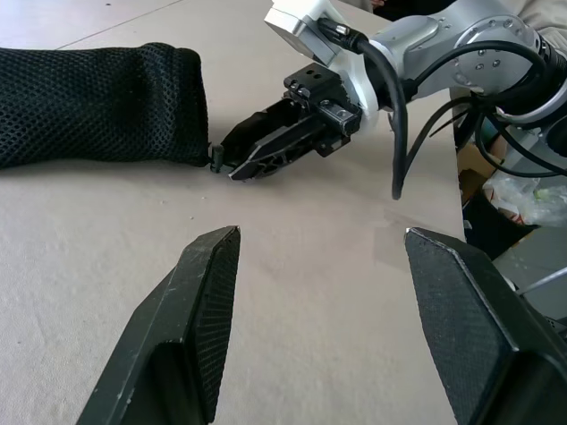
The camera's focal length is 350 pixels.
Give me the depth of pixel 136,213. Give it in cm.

I'd estimate 20.0 cm.

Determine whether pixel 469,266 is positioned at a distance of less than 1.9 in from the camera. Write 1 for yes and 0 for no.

0

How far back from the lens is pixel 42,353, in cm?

Depth: 14.2 cm.

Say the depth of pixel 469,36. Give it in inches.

Close to 9.4 in.

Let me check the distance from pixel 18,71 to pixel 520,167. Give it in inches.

approx 17.9 in

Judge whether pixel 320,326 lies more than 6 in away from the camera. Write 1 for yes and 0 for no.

1

